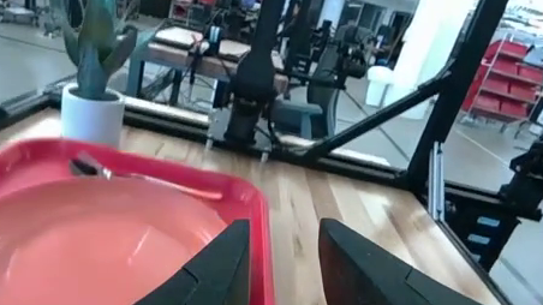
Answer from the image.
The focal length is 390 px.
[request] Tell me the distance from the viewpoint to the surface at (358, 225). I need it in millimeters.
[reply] Maybe 598 mm.
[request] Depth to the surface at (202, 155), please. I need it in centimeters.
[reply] 69.7 cm from the camera.
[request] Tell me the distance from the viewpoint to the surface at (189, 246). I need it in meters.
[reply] Looks like 0.429 m.
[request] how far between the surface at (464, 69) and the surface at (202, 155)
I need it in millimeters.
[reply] My estimate is 501 mm.
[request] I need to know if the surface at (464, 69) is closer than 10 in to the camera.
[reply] no
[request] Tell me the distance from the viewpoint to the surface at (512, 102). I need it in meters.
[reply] It's 5.065 m away.
